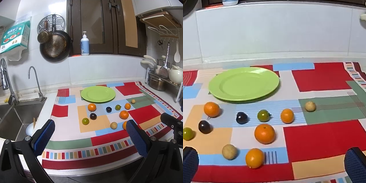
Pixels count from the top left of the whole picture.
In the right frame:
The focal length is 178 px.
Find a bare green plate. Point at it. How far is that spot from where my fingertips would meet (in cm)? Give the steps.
Where the fingertips would meet: pixel (273, 143), depth: about 12.9 cm
Bare green plate: pixel (244, 84), depth: about 55.8 cm
Ahead = object depth - fingertip depth = 55.8 - 12.9 = 42.9 cm
Right of the fingertips: about -8.8 cm
Down from the fingertips: about -7.1 cm
Distance = sqrt(ahead^2 + right^2 + down^2) = sqrt(42.9^2 + (-8.8)^2 + (-7.1)^2) = 44.4 cm
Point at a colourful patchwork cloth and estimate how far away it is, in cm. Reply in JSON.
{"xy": [326, 139], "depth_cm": 35.0}
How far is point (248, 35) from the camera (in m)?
0.61
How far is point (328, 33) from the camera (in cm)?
62.4
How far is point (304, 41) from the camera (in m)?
0.64
